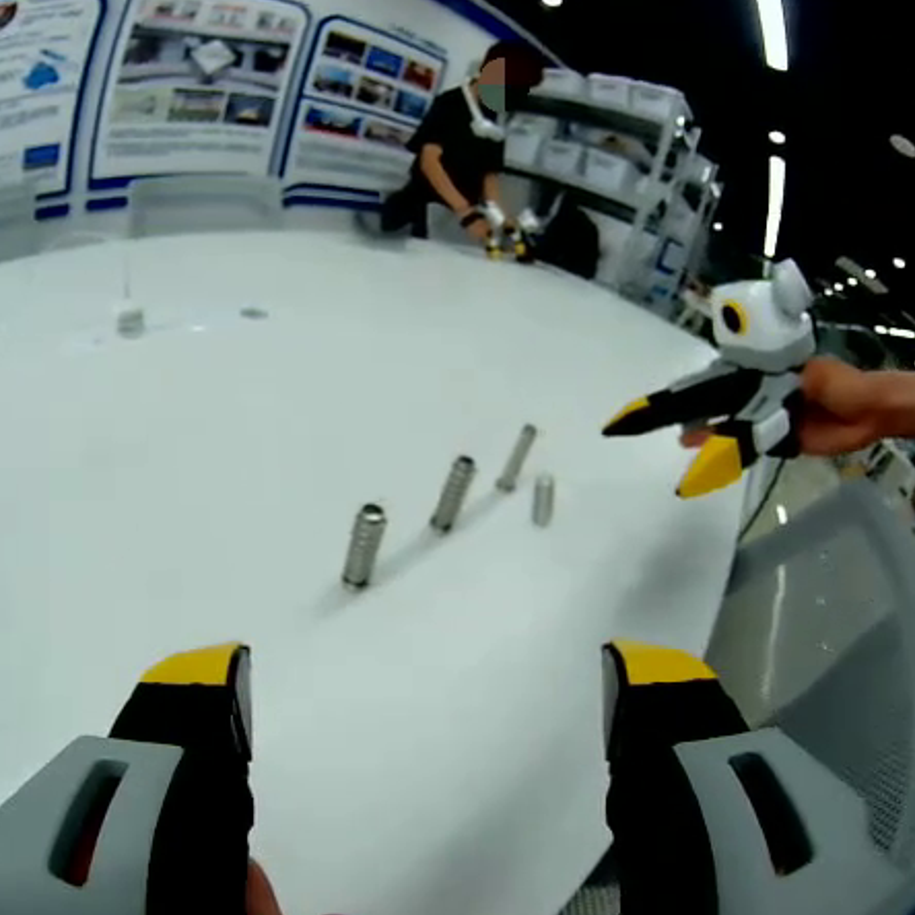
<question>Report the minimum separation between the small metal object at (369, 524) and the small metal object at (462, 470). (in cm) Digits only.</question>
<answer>7.0</answer>
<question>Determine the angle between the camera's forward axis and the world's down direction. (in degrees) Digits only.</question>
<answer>56</answer>
